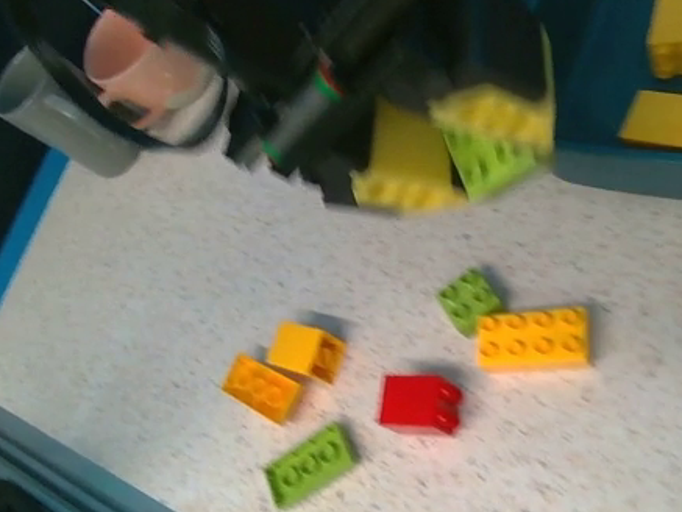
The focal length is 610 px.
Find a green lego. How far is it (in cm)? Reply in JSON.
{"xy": [468, 302], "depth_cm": 37.9}
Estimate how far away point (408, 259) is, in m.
0.43
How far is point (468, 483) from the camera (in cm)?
36.4
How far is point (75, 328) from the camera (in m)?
0.59
